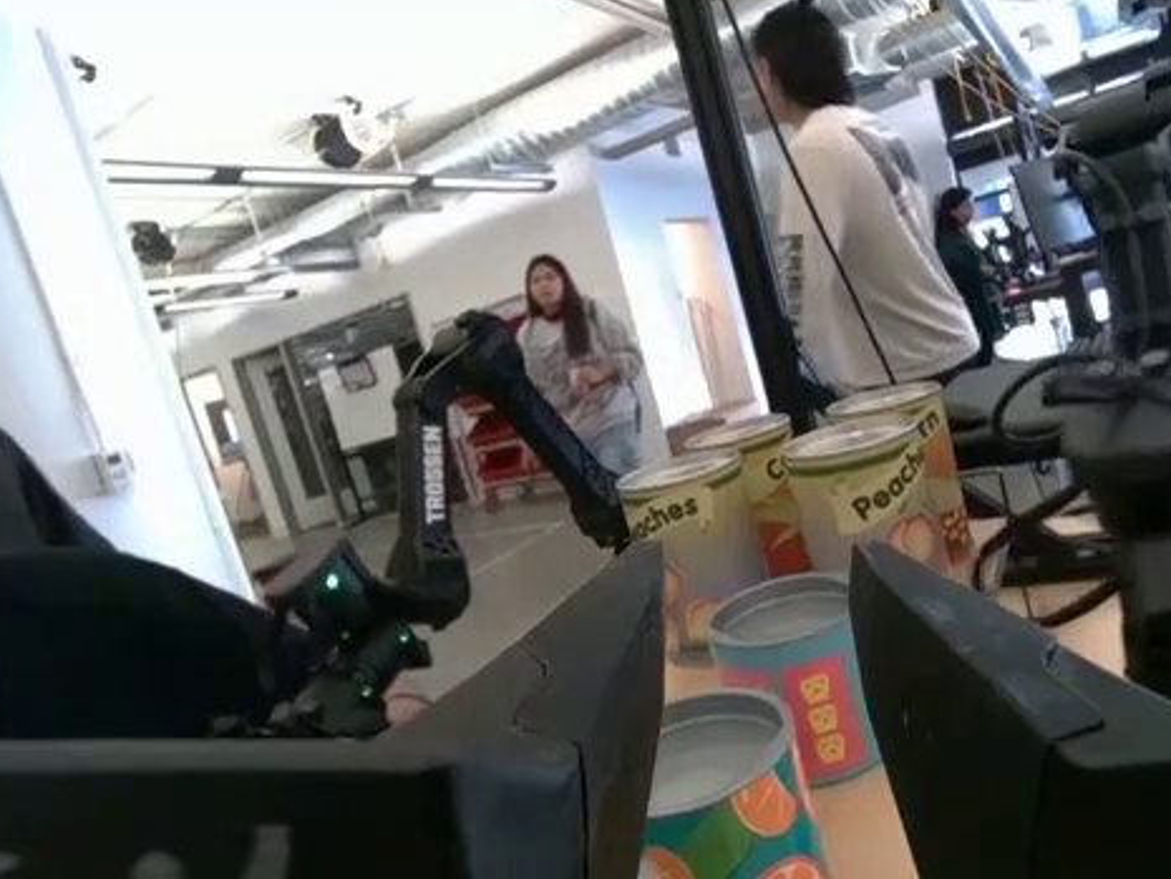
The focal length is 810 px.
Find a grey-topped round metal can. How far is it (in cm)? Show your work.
Pixel: (779, 630)
Edges: (773, 579), (811, 787)
Apparent span = √((811 − 773)² + (787 − 579)²) = 211 px
Real span ≈ 8.3 cm
Distance = focal length × real span ÷ apparent span = 810 × 8.3 ÷ 211 = 31.9 cm
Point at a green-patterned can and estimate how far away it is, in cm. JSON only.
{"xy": [729, 804], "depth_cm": 20.1}
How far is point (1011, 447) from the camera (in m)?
1.113
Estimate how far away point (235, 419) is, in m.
4.980
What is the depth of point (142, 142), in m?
3.609
